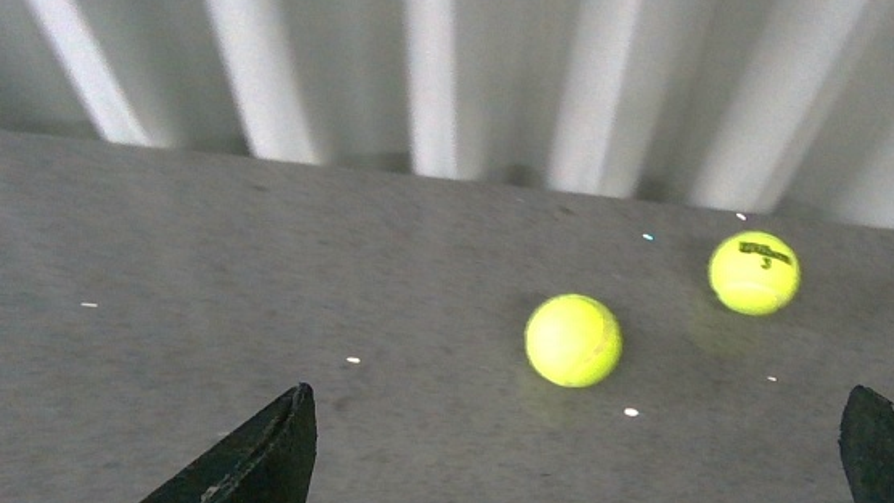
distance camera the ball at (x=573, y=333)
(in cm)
43.0 centimeters
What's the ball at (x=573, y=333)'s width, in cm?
6.5 centimeters
